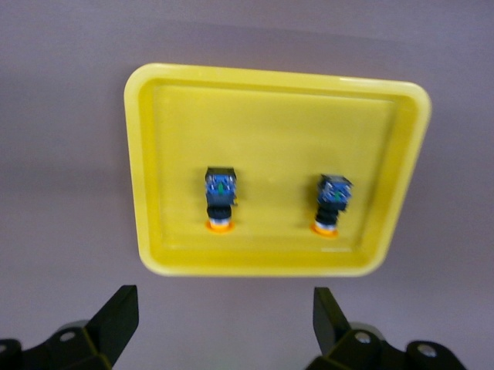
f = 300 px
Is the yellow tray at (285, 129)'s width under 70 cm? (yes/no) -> Yes.
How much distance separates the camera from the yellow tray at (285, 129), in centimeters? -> 35.8 cm.
